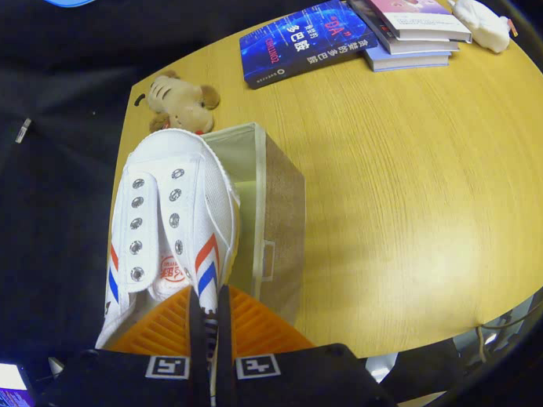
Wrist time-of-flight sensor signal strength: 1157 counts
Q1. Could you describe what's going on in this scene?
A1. A gripper with orange fingers reaches over a light wooden table, right at a white shoe with red and blue stripes that sits in a pale bin. A tan plush animal lies just behind the bin, and several books are at the far side of the table. The area to the left of the table is dark.

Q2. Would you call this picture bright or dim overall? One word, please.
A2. Bright

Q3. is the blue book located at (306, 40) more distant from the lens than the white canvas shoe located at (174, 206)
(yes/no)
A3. yes

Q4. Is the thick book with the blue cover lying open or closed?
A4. Closed

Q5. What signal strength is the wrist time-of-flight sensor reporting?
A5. The sensor is reporting a signal strength of 1157 counts.

